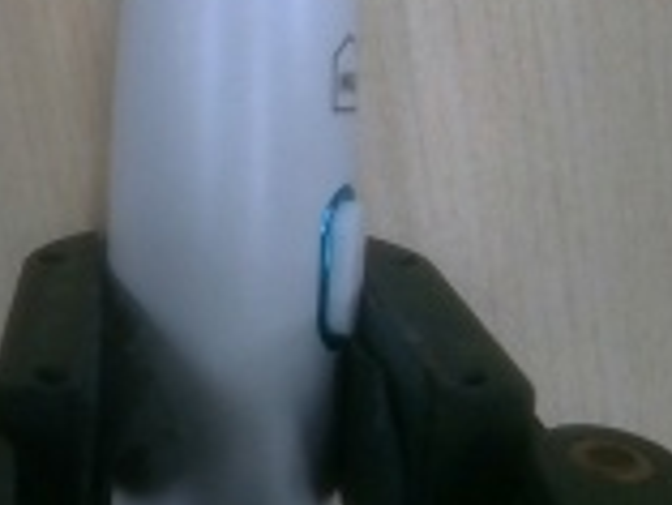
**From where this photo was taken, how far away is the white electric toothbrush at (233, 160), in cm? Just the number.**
8.1

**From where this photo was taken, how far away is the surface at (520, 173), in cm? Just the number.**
11.5

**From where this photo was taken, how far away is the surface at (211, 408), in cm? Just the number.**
8.5

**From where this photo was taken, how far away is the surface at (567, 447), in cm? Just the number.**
7.5

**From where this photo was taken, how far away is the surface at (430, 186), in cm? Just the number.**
11.3

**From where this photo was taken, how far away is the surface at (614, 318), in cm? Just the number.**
12.2

